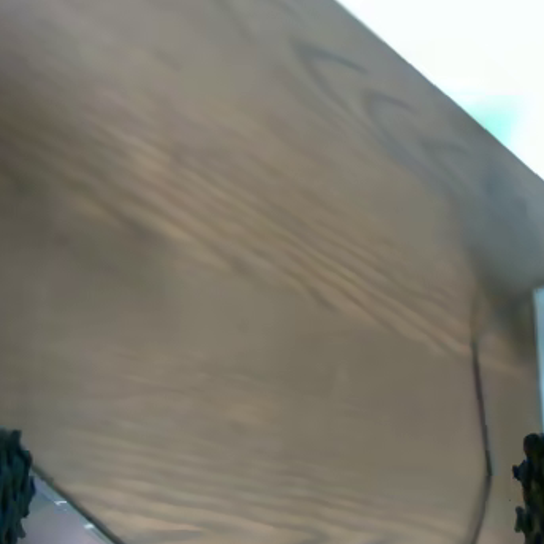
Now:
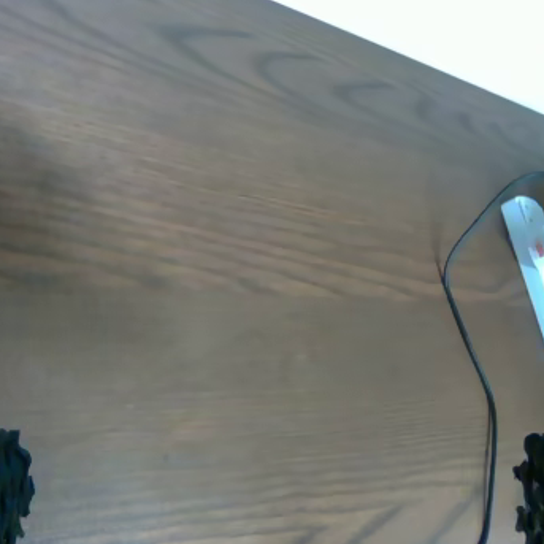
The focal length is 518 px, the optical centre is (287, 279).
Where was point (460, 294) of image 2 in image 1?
[485, 360]
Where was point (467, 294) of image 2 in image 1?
[490, 361]
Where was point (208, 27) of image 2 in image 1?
[334, 54]
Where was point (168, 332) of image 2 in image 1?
[243, 317]
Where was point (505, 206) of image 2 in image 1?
[538, 292]
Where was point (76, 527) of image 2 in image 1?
[130, 470]
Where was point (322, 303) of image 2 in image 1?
[371, 332]
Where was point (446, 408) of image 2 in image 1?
[450, 460]
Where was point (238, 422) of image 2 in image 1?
[280, 418]
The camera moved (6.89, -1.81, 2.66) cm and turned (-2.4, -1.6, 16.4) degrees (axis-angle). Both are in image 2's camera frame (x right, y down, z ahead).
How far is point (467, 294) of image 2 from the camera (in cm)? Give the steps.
Match in image 1: (490, 361)
Lens distortion: small
Corrected for the turn = (490, 361) rotated by (2.4, 1.6, -16.4) degrees = (518, 277)
Parallax in x = 518 − 467 = 51 px
Pixels from centre = 518 − 287 = 231 px
Depth = (focal length × move right − pixels from centre × move ahead) / parallax = (518 × 6.89 − 231 × 2.66) / 51 = (3569.02 − 614.46) / 51 = 2954.56 / 51 = 57.9 cm
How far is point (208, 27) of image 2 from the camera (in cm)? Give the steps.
Match in image 1: (334, 54)
Lens distortion: small
Corrected for the turn = (334, 54) rotated by (2.4, 1.6, -16.4) degrees = (279, 21)
Parallax in x = 279 − 208 = 71 px
Pixels from centre = 279 − 287 = -8 px
Depth = (focal length × move right − pixels from centre × move ahead) / parallax = (518 × 6.89 − (-8) × 2.66) / 71 = (3569.02 − (-21.28)) / 71 = 3590.3 / 71 = 50.6 cm
